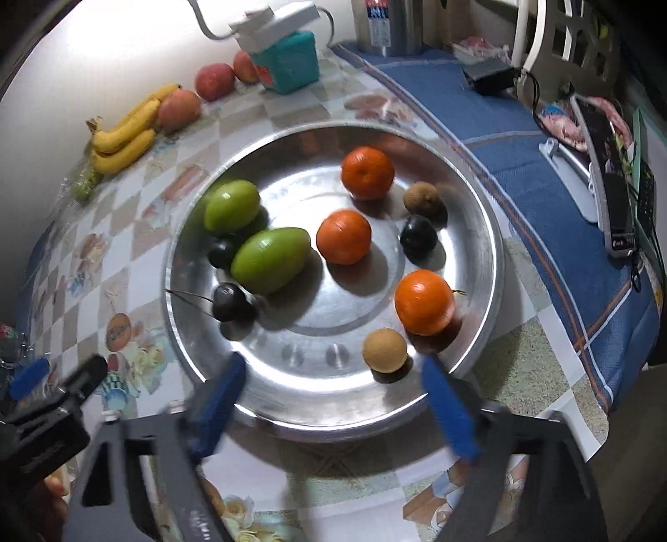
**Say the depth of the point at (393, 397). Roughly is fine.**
It's roughly 13 centimeters from the lens.

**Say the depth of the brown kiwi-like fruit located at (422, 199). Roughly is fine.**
It's roughly 16 centimeters from the lens.

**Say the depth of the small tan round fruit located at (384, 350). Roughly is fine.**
It's roughly 13 centimeters from the lens.

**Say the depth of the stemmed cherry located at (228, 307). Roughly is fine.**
It's roughly 16 centimeters from the lens.

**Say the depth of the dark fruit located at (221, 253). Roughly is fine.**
It's roughly 17 centimeters from the lens.

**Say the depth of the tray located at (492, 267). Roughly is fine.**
It's roughly 13 centimeters from the lens.

